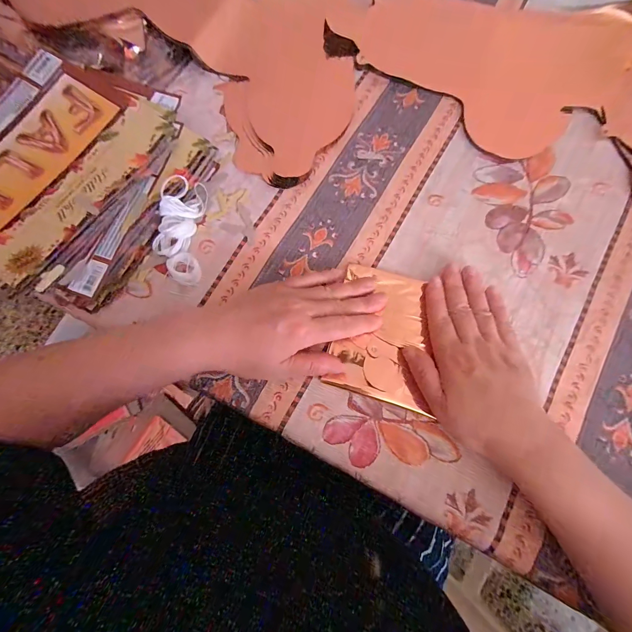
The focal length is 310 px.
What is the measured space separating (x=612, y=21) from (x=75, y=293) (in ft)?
2.08

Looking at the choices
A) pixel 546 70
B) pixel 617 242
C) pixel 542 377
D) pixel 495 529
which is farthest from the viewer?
pixel 546 70

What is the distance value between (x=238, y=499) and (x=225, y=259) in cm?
30.6

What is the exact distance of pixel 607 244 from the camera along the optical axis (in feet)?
0.99

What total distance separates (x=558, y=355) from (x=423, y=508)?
7.10 inches

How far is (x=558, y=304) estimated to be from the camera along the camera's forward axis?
0.29 meters

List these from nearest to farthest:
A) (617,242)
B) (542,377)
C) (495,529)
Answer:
(495,529)
(542,377)
(617,242)

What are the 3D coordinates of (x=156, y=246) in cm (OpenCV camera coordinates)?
(-15.6, -6.8, 29.8)

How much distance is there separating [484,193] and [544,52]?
18.6cm

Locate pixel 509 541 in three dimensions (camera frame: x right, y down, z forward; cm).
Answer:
(15.2, 17.7, 24.1)

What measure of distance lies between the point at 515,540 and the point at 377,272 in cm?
24.6

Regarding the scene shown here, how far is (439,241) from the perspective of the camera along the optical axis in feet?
1.00

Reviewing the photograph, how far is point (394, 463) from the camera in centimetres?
25.8

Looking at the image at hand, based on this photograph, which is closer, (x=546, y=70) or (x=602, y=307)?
(x=602, y=307)

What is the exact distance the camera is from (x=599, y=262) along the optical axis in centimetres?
29.6

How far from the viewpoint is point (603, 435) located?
0.26m

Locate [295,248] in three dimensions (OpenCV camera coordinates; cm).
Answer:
(-2.1, -6.8, 30.7)

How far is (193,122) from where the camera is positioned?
337 millimetres

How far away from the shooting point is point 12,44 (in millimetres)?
349

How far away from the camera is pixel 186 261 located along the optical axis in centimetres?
29.8

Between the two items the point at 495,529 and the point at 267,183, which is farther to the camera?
the point at 267,183

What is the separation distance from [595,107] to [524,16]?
5.47 inches
